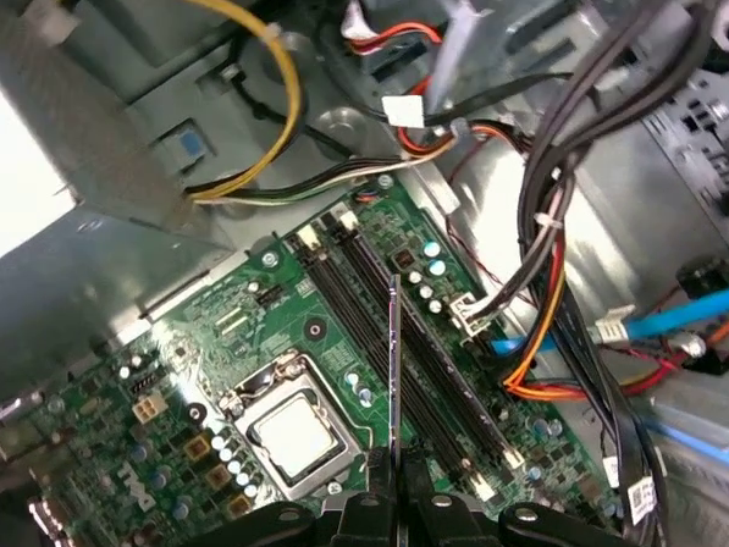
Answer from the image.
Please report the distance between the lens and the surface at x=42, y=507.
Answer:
239mm.
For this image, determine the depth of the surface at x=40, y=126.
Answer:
118mm.
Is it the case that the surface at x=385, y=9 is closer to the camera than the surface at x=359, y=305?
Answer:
Yes.
